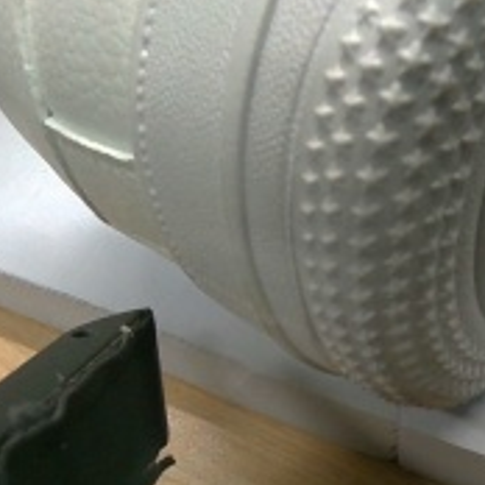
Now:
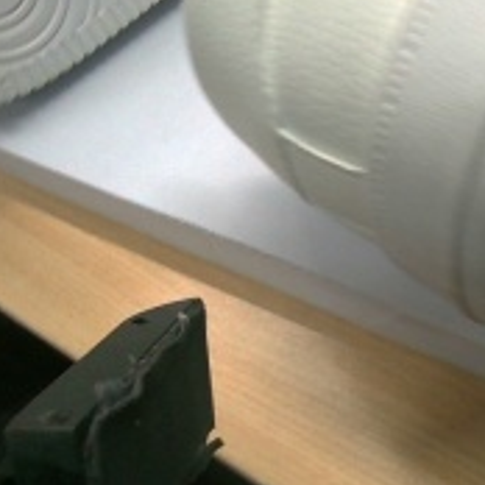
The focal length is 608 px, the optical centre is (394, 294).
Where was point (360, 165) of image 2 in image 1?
[129, 151]
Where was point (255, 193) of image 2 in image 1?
[88, 238]
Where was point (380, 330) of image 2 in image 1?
[237, 397]
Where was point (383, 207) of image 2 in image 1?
[161, 205]
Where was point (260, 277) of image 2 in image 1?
hidden
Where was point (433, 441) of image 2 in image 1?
out of view
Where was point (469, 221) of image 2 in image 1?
[253, 204]
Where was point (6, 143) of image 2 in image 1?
out of view
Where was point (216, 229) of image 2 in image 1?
[39, 281]
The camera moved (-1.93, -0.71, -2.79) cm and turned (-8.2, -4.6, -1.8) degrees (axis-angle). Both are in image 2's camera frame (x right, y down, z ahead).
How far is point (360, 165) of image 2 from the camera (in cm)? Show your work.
Match in image 1: (129, 151)
Lens distortion: small
Corrected for the turn = (129, 151) rotated by (8.2, 4.6, 1.8) degrees = (181, 54)
Disparity in x = 181 − 360 = -179 px
Pixels from centre = 181 − 394 = -213 px
Depth = (focal length × move right − pixels from centre × move ahead) ÷ disparity = (608 × (-1.93) − (-213) × (-2.79)) ÷ (-179) = (-1173.44 − 594.27) ÷ (-179) = -1767.71 ÷ (-179) = 9.9 cm
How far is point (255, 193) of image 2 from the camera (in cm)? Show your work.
Match in image 1: (88, 238)
Lens distortion: small
Corrected for the turn = (88, 238) rotated by (8.2, 4.6, 1.8) degrees = (144, 143)
Disparity in x = 144 − 255 = -111 px
Pixels from centre = 144 − 394 = -250 px
Depth = (focal length × move right − pixels from centre × move ahead) ÷ disparity = (608 × (-1.93) − (-250) × (-2.79)) ÷ (-111) = (-1173.44 − 697.5) ÷ (-111) = -1870.94 ÷ (-111) = 16.9 cm
